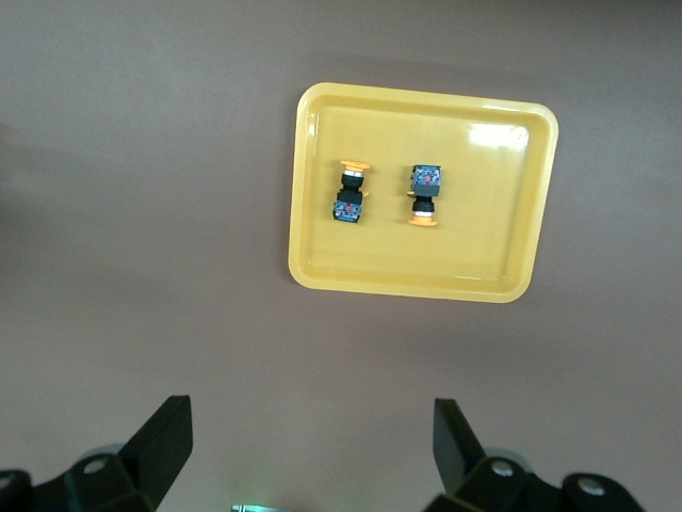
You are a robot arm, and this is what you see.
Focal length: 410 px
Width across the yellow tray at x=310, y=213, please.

About 337 millimeters.

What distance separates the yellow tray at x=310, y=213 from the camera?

Somewhere near 566 millimeters.

